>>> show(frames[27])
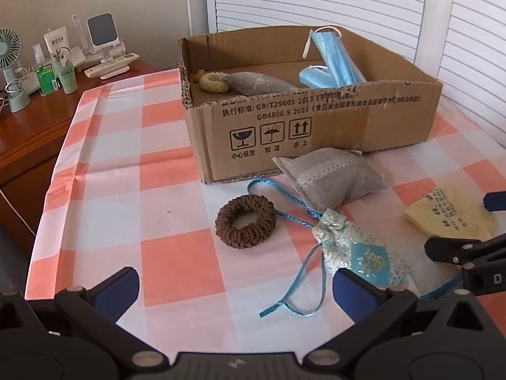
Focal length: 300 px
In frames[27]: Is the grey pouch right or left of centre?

Right.

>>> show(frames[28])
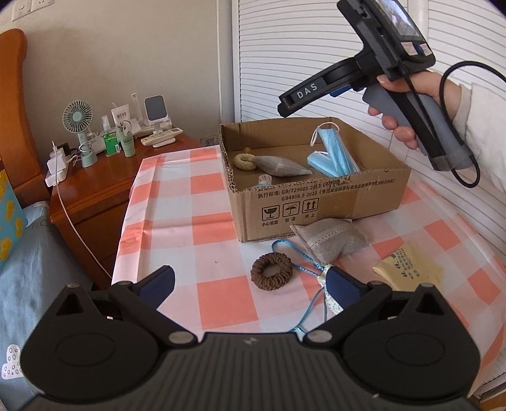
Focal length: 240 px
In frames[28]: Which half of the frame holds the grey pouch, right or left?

Right.

